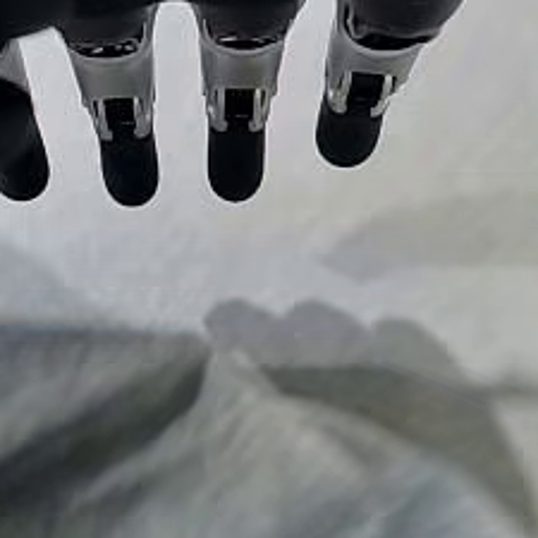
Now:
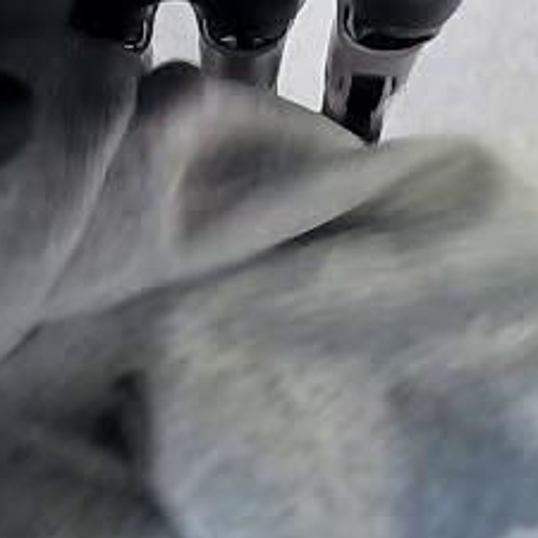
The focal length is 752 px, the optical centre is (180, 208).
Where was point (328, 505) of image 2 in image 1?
out of view
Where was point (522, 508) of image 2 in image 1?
out of view
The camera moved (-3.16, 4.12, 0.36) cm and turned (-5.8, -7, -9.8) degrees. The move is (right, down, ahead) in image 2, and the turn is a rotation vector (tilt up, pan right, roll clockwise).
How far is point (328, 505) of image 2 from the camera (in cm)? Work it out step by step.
Match in image 1: out of view, so can't triangulate
Depth: about 10.4 cm
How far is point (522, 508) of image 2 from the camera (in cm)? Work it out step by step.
Match in image 1: out of view, so can't triangulate
Depth: about 9.7 cm
